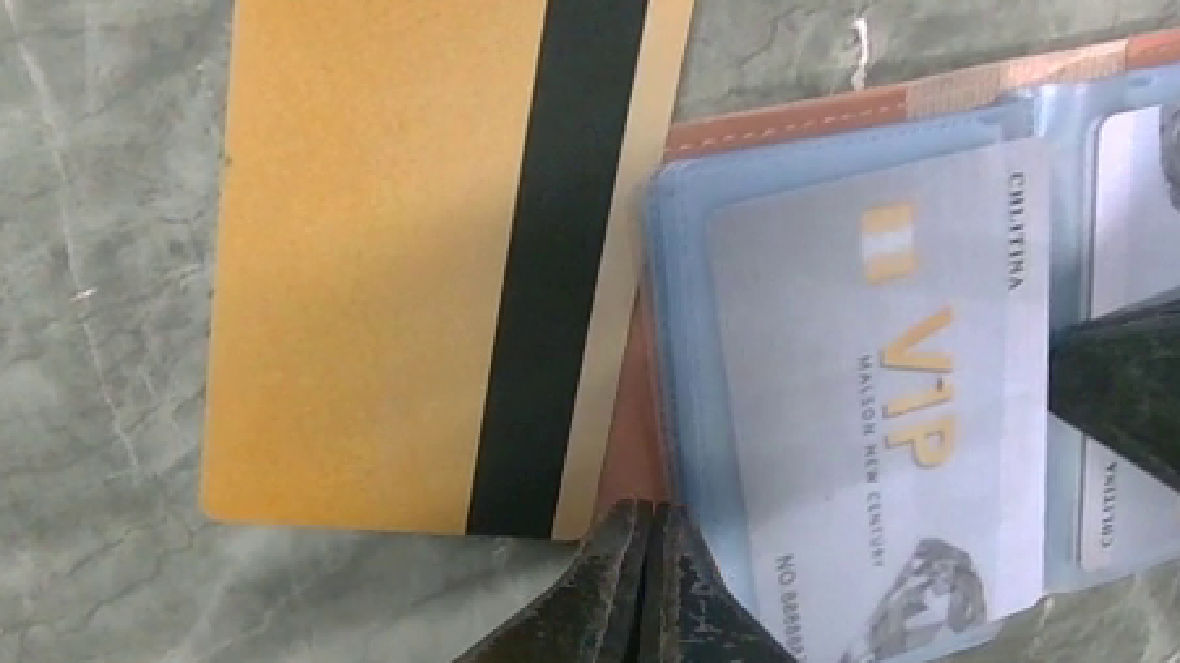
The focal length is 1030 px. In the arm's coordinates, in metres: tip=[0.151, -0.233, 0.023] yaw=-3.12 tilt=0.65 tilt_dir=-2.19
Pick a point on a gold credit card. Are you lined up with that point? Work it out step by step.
Gold credit card: pixel (458, 48)
Spot straight below the gripper: (667, 494)
Error right in the picture ≈ -0.028 m
Error up in the picture ≈ 0.068 m
Picture right, in the arm's axes = (cos(yaw), sin(yaw)) = (cos(-3.12), sin(-3.12)) = (-1.000, -0.022)
Picture up, in the arm's axes = (-sin(yaw), cos(yaw)) = (0.022, -1.000)
Move = error right * picture right + error up * picture up = -0.028 * (-1.000, -0.022) + 0.068 * (0.022, -1.000) = (0.029, -0.067) m
Target = tip + move = (0.151, -0.233) + (0.029, -0.067) = (0.180, -0.300) m
Length of the move = sqrt(0.029^2 + (-0.067)^2) = 0.073 m
Lined up (within 0.02 m)? 0.073 >= 0.02, so no
